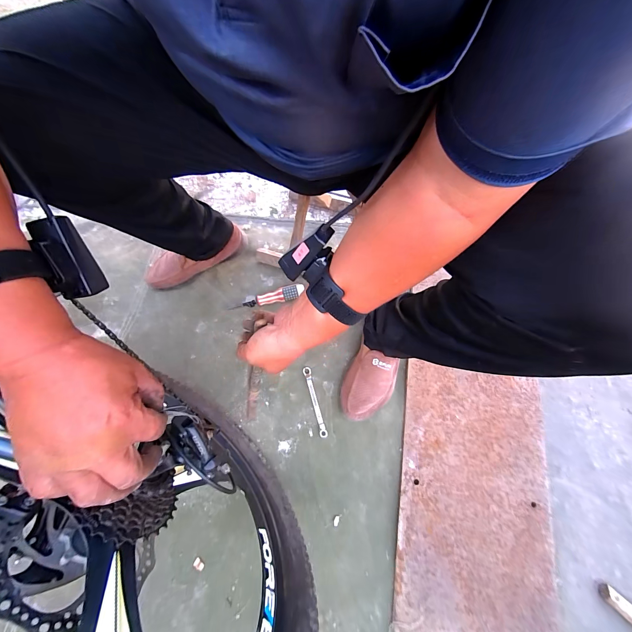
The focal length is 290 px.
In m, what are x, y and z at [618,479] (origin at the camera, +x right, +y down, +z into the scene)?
(0.540, 0.291, 0.515)

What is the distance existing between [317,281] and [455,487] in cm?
47.7

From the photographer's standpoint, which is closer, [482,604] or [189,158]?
[189,158]

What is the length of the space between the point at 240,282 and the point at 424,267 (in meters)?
0.54

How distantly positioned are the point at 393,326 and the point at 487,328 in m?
0.20

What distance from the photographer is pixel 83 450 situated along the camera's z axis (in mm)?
213

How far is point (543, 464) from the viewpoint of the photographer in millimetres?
525

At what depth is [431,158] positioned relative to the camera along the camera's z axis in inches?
8.13

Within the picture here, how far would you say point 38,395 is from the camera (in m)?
0.21

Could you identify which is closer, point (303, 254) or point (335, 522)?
point (303, 254)

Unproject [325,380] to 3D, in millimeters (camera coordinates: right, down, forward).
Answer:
(20, 136, 608)

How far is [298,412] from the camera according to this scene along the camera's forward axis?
0.59 metres

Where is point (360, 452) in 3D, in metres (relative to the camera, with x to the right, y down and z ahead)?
(0.087, 0.264, 0.557)

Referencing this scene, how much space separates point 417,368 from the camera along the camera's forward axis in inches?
23.74

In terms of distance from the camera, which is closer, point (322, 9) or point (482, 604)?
point (322, 9)

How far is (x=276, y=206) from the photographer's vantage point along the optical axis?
0.79 m

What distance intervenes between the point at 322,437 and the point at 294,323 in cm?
33.2

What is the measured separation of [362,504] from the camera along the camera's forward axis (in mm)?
527

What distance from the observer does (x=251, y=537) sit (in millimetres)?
504

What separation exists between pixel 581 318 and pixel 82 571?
508 mm

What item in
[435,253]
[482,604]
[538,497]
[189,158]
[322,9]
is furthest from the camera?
[538,497]

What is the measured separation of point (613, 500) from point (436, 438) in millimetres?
307

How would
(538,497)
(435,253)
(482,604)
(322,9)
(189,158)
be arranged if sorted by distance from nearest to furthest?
(322,9)
(435,253)
(189,158)
(482,604)
(538,497)
